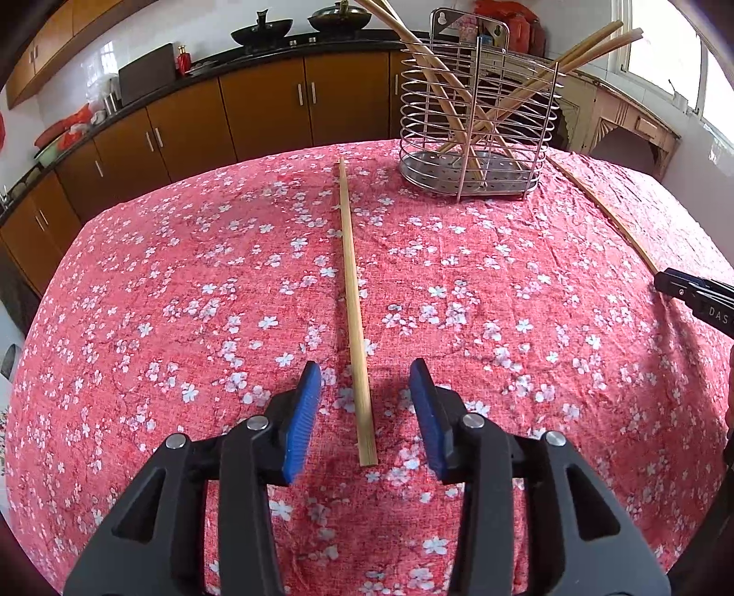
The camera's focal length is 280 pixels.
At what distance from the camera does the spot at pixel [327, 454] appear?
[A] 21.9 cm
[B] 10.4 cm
B
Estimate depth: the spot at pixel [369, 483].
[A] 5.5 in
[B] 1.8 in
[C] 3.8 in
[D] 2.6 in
C
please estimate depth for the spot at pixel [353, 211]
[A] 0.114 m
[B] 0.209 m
B
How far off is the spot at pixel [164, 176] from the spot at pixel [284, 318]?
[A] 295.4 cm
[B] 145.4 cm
B
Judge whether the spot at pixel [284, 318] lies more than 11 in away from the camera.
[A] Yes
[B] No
B
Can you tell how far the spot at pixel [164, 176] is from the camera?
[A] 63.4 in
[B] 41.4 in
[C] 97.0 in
B
